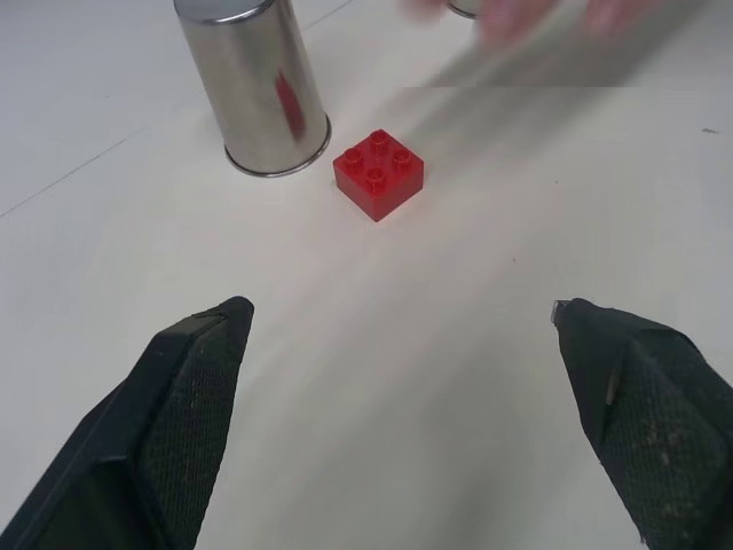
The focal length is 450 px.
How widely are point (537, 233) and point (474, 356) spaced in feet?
0.23

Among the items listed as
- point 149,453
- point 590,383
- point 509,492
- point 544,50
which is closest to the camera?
point 149,453

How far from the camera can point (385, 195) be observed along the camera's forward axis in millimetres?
218

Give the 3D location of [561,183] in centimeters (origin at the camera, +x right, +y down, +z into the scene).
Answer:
(9.8, -4.7, 22.6)

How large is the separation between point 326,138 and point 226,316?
19.3 cm

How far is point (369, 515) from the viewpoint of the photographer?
15.7cm

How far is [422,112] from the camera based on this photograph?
0.26 metres

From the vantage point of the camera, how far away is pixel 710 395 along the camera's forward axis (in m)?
0.06

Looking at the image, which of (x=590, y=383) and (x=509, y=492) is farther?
(x=509, y=492)

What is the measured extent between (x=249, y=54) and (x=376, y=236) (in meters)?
0.10

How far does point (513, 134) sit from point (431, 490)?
186 mm

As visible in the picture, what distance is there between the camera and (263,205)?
0.793 feet

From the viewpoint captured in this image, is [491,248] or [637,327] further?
[491,248]

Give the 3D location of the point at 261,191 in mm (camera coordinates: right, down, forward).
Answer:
(-57, -46, 247)

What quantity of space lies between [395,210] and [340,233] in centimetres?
3.1

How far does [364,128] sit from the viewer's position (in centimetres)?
26.1

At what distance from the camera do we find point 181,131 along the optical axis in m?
0.28

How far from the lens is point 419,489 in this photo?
0.16 metres

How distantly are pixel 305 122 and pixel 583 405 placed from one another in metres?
0.20

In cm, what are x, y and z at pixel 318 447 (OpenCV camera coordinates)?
(-1.8, 6.6, 17.3)

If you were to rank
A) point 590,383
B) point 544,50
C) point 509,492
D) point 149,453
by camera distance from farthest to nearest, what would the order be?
point 544,50
point 509,492
point 590,383
point 149,453

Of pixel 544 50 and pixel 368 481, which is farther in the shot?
pixel 544 50

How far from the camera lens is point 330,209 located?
0.774ft
